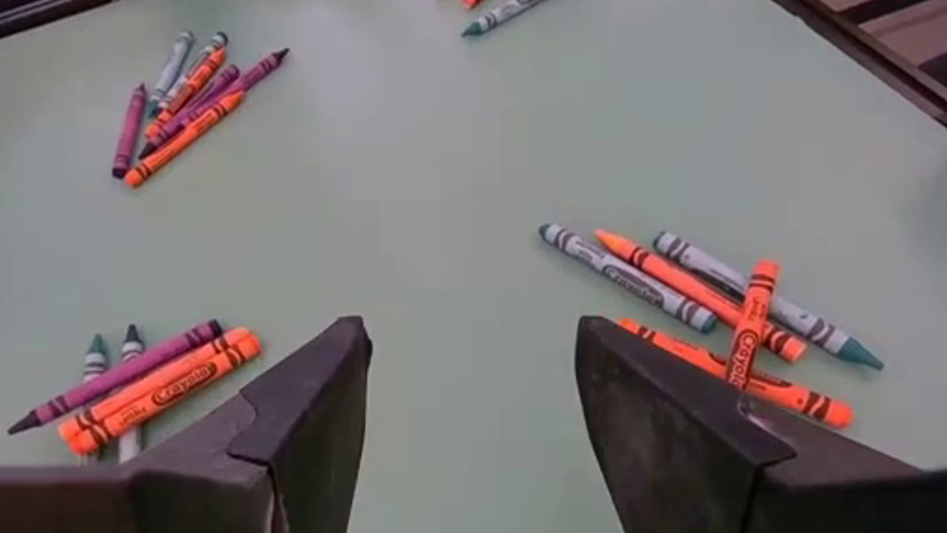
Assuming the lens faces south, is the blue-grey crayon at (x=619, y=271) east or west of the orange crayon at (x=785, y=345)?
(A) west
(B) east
(B) east
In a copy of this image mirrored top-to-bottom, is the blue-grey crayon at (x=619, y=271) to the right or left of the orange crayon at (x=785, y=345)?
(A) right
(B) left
(B) left
